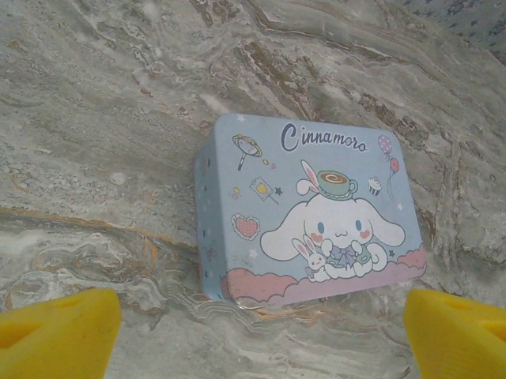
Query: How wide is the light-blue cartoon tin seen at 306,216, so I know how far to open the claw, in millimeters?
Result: That'd be about 129 millimeters.
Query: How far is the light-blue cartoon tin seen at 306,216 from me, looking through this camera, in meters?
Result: Its depth is about 0.219 meters.
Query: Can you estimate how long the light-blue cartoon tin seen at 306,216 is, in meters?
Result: Around 0.184 meters long.
